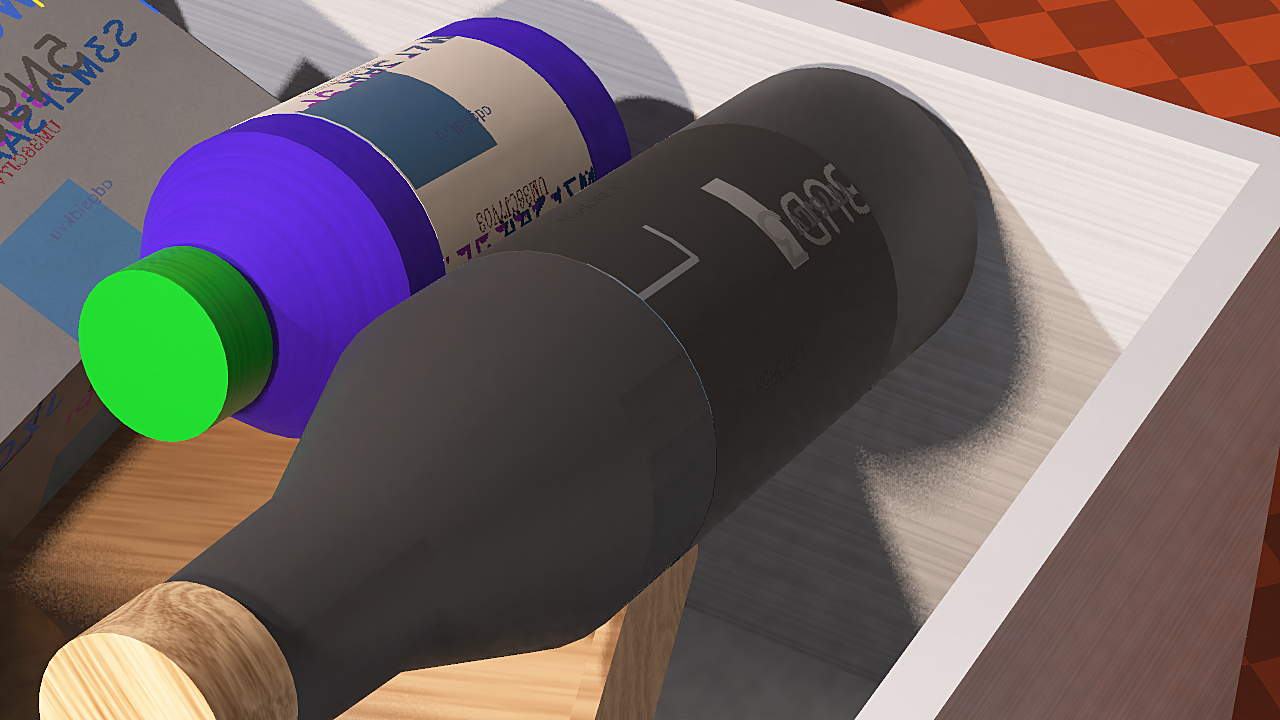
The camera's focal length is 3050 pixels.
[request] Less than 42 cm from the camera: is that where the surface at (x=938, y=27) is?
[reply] nope
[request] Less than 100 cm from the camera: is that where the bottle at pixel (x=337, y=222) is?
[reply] yep
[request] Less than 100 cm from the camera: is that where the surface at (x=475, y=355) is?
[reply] yep
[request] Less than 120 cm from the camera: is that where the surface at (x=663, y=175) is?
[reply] yep
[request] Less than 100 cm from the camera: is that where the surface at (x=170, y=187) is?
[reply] yep
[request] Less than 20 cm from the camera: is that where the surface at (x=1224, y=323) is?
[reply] nope
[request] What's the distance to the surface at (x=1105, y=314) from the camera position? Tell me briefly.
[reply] It's roughly 59 cm from the lens.
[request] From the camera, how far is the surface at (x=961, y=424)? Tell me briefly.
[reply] Somewhere near 62 cm.
